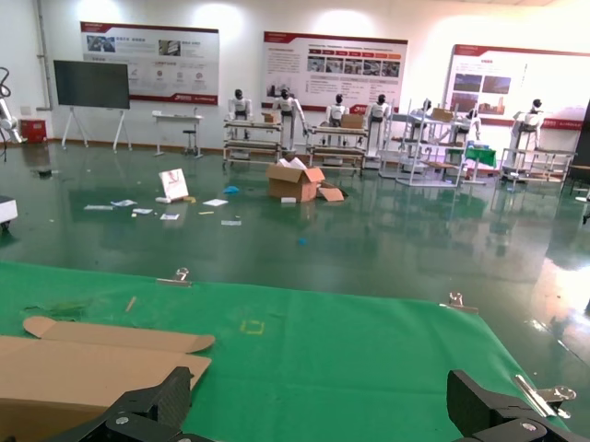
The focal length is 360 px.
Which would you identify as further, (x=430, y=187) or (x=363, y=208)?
(x=430, y=187)

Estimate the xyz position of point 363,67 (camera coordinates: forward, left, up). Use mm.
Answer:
(6289, -1166, 2726)

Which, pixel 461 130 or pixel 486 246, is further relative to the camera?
pixel 461 130

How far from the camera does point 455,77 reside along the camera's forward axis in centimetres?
608.2

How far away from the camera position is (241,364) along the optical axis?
538 millimetres

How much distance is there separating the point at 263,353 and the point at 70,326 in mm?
324

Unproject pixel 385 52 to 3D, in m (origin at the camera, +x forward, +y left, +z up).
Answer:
(6.169, -1.527, 2.949)

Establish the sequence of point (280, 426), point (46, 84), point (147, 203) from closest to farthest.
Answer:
point (280, 426), point (147, 203), point (46, 84)

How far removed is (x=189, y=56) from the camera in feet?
20.68

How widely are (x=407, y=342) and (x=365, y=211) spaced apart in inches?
147.09

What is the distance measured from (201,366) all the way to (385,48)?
6.70 m

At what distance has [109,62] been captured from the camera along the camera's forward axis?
639.3 centimetres

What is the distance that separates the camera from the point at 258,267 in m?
2.69

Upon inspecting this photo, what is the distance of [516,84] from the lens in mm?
5965

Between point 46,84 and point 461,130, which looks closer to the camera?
point 461,130

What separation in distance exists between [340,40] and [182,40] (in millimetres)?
2748

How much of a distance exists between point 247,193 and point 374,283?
2537 millimetres

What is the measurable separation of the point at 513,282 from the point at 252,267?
1.99 metres

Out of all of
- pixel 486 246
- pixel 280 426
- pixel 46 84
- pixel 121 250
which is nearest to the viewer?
pixel 280 426

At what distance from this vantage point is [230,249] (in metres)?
2.99

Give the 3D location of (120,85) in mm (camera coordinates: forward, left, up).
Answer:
(6495, 3203, 2510)

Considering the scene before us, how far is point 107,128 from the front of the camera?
22.431ft

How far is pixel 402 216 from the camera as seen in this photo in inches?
164.83
